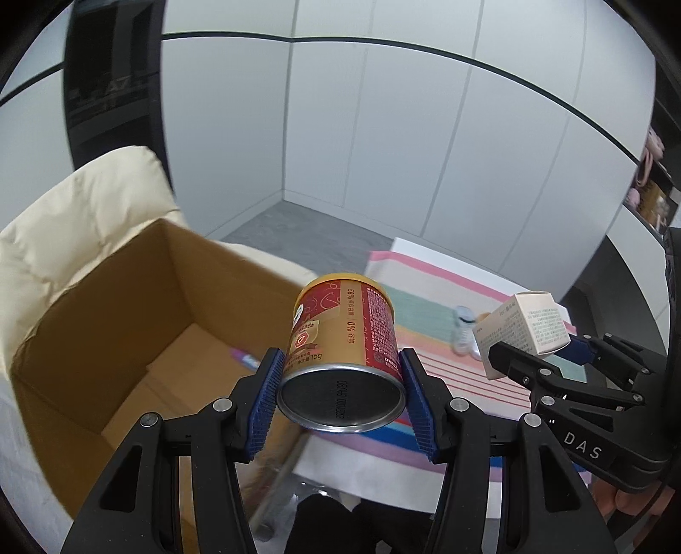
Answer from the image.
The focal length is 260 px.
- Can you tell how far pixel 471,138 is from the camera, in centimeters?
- 89.0 cm
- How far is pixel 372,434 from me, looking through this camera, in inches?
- 11.8 in
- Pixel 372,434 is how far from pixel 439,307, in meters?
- 0.277 m
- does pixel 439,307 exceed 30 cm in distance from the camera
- yes
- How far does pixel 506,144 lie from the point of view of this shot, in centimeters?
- 82.0 cm
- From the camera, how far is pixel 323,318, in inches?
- 4.3 in
